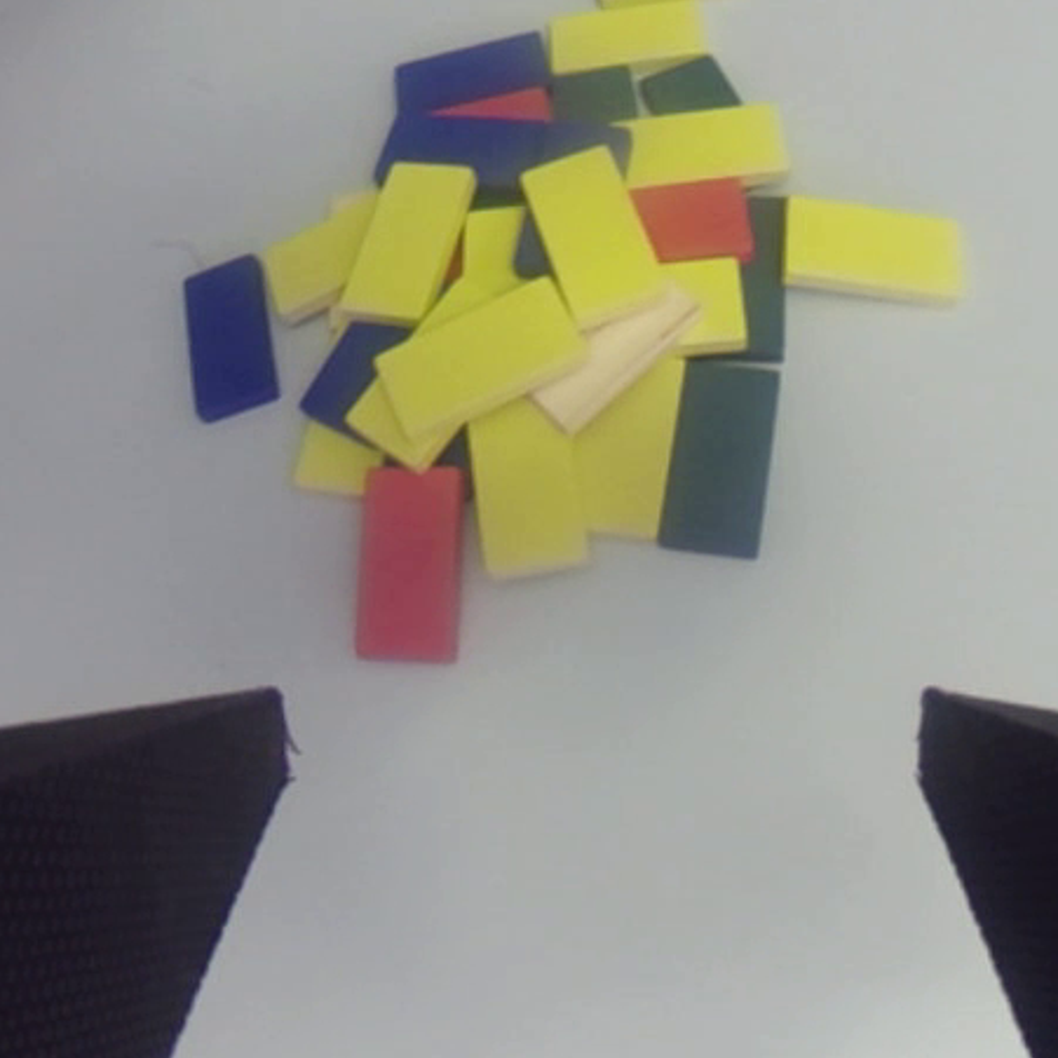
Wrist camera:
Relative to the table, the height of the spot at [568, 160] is 2.3 cm.
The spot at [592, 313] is 2.3 cm above the table.
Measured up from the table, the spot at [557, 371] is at 2.0 cm.
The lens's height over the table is 22.0 cm.
